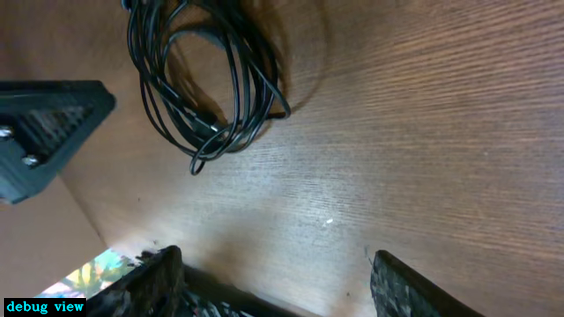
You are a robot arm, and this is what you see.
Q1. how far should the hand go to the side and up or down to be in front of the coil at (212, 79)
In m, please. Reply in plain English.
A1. 0.054 m left and 0.033 m up.

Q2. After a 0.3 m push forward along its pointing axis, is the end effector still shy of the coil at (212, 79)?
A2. no

